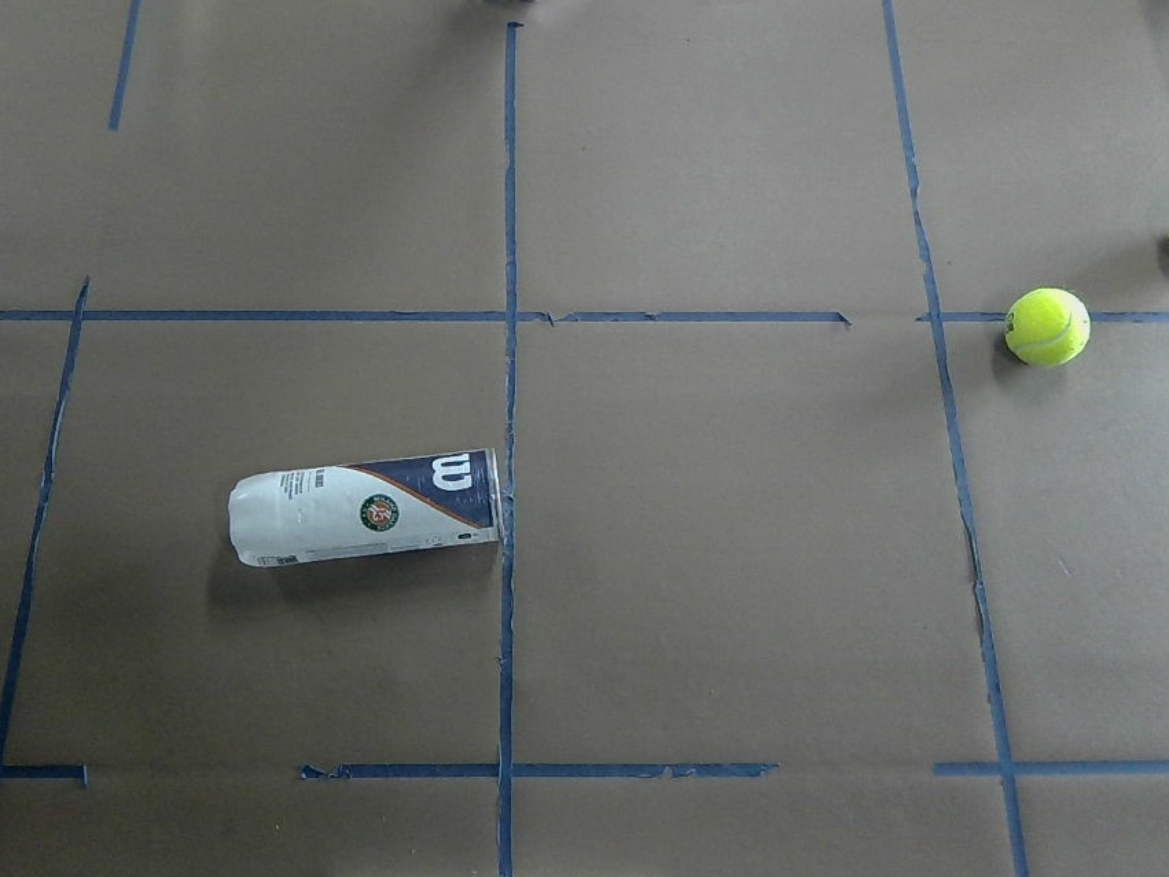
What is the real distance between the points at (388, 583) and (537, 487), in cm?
15.2
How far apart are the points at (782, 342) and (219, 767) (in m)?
0.606
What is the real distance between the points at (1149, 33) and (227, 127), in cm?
97.4
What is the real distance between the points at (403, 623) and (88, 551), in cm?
27.7
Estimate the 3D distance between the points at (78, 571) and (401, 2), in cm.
66.2
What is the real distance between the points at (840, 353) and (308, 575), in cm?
51.8
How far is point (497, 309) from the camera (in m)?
0.900
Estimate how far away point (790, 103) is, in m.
0.986
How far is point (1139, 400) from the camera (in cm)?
87.1
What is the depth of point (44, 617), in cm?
79.3
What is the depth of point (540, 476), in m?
0.843
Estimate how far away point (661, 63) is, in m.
1.006
